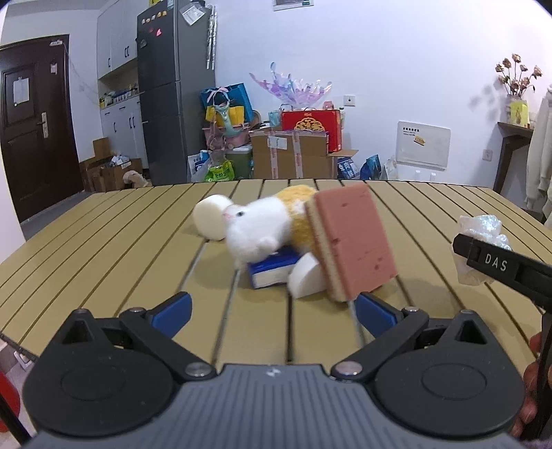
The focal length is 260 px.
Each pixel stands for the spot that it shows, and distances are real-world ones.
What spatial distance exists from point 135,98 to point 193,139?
1.106m

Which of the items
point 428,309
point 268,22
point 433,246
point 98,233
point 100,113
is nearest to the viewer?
point 428,309

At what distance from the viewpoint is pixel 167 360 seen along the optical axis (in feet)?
0.201

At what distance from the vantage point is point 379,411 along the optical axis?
1.65 inches

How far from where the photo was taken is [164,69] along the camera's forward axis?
1701mm

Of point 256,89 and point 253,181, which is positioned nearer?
point 253,181

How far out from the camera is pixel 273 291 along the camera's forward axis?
257 mm

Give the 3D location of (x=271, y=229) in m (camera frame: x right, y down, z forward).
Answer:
(-0.003, -0.001, 0.235)

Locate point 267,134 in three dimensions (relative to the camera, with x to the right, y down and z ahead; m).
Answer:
(-0.049, -0.609, 1.550)

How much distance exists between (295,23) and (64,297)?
7.652 ft

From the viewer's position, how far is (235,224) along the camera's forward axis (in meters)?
0.235

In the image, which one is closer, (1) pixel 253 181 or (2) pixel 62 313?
(2) pixel 62 313

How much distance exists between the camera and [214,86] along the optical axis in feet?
7.063

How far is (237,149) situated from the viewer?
6.694ft

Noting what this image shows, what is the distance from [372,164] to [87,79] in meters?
3.526

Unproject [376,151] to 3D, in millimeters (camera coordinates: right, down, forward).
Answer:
(810, -630, 1884)

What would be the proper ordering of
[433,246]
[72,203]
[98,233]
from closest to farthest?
[433,246] → [98,233] → [72,203]

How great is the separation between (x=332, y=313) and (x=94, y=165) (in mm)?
3427

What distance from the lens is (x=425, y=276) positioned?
0.258m

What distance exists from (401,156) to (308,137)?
2.834 ft

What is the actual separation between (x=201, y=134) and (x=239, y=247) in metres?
2.170

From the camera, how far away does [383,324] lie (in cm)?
10.1

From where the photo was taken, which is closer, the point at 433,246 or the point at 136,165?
the point at 433,246
